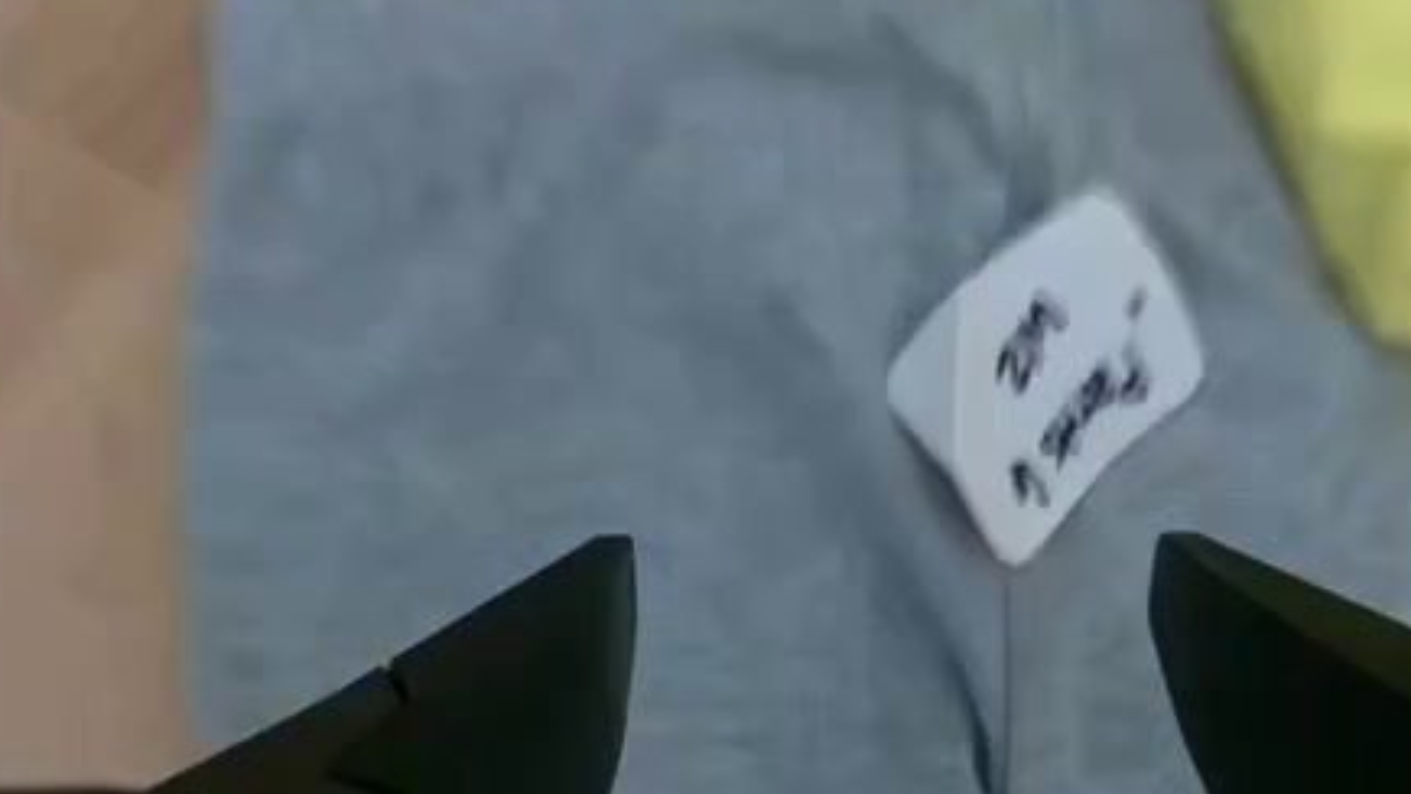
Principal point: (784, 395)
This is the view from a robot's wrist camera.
(1) Estimate the offset from the camera to the white tag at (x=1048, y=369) in m, expressed along x right, y down, z forward.
Solution: (0.037, -0.004, 0.147)
